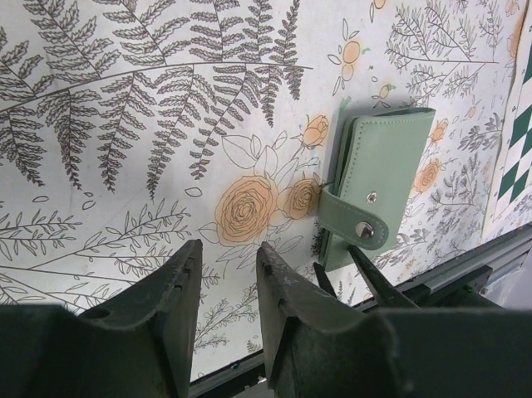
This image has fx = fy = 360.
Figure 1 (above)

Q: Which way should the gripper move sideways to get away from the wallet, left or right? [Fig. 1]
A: left
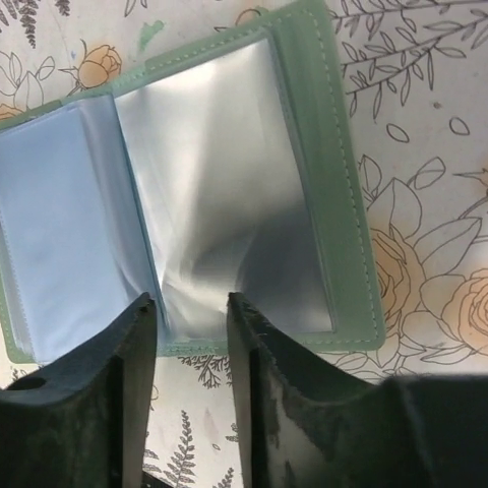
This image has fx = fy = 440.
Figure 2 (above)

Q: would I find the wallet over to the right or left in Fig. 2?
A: left
